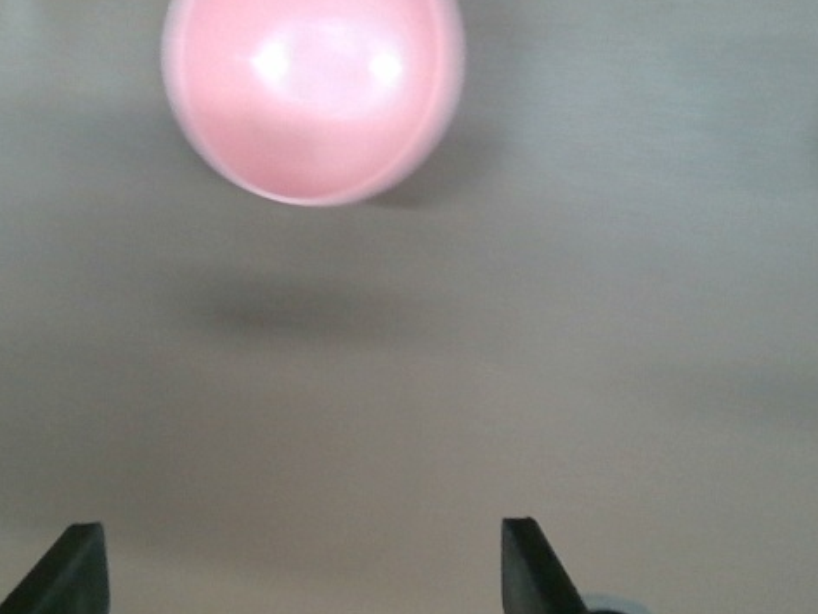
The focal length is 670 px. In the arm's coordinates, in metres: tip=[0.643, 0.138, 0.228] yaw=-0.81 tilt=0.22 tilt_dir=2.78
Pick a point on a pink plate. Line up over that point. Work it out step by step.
Pink plate: pixel (314, 56)
Where the gripper would land: (407, 302)
Offset right in the picture ~ -0.049 m
Offset up in the picture ~ 0.137 m
Picture right, in the arm's axes = (cos(yaw), sin(yaw)) = (cos(-0.81), sin(-0.81)) = (0.689, -0.724)
Picture up, in the arm's axes = (-sin(yaw), cos(yaw)) = (0.724, 0.689)
Move = offset right * picture right + offset up * picture up = -0.049 * (0.689, -0.724) + 0.137 * (0.724, 0.689) = (0.065, 0.130) m
Goal = tip + move = (0.643, 0.138) + (0.065, 0.130) = (0.708, 0.268) m
Distance to move = sqrt(0.065**2 + 0.130**2) = 0.145 m
Lined up already (within 0.02 m)? 0.145 >= 0.02, so no
